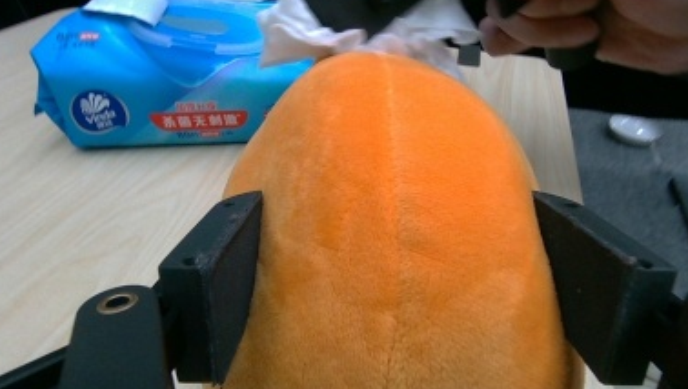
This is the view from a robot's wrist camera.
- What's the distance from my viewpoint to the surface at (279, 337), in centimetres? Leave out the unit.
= 7.5
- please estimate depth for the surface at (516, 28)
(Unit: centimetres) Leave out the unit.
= 17.4
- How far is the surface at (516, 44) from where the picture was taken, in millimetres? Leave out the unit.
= 190
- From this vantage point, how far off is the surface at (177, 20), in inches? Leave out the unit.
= 10.8
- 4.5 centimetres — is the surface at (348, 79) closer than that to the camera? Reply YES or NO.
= NO.
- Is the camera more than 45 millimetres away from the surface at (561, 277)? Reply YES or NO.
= YES.
